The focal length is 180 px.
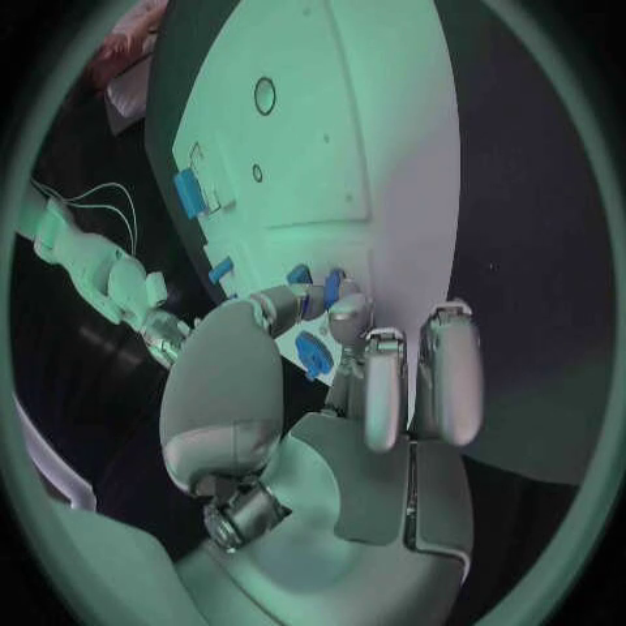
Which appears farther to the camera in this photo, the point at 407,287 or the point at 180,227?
the point at 180,227

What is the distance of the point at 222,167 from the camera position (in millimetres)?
148

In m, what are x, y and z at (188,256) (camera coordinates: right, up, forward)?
(-0.438, 0.152, 0.500)

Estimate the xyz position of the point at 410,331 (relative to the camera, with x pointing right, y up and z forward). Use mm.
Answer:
(75, -13, 125)

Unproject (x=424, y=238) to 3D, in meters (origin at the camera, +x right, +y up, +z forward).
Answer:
(0.063, 0.034, 0.086)

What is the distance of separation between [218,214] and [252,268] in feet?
0.277

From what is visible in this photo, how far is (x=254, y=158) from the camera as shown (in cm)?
11.8

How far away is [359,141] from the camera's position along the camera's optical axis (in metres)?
0.076

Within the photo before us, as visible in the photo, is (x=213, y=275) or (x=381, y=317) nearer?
(x=381, y=317)

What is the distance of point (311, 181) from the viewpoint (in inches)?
4.05

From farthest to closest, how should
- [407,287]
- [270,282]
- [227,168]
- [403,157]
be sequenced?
[270,282], [227,168], [407,287], [403,157]

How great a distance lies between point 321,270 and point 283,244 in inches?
1.78

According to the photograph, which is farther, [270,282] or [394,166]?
[270,282]

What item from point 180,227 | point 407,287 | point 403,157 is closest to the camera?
point 403,157

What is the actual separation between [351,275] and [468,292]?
83mm

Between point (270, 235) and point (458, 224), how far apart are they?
15.5 cm

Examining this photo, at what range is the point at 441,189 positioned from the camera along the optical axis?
2.64 inches

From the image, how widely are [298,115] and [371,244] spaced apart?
82 millimetres

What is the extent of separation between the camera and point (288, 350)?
1.007ft

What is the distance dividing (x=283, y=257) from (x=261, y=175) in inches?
2.59

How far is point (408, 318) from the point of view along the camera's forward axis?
121 mm

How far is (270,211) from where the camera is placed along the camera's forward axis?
14.0 centimetres

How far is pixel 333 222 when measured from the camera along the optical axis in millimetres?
117
